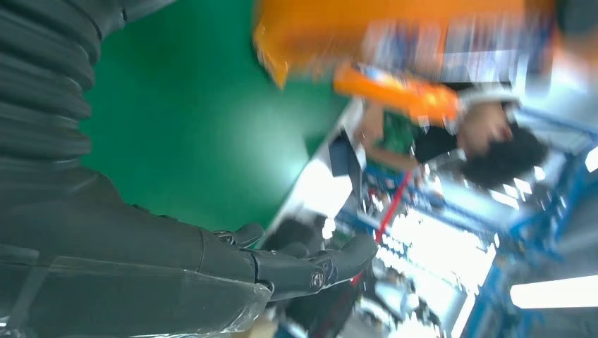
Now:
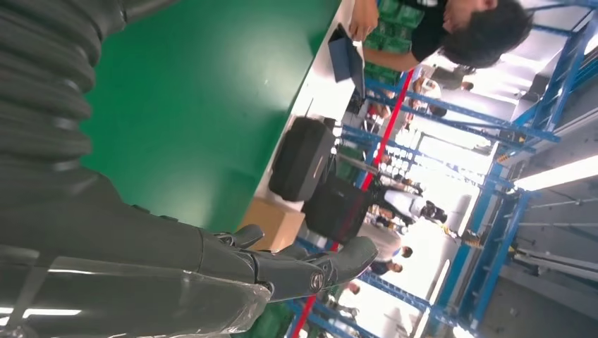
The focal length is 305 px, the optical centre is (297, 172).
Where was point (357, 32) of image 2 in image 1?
[360, 134]
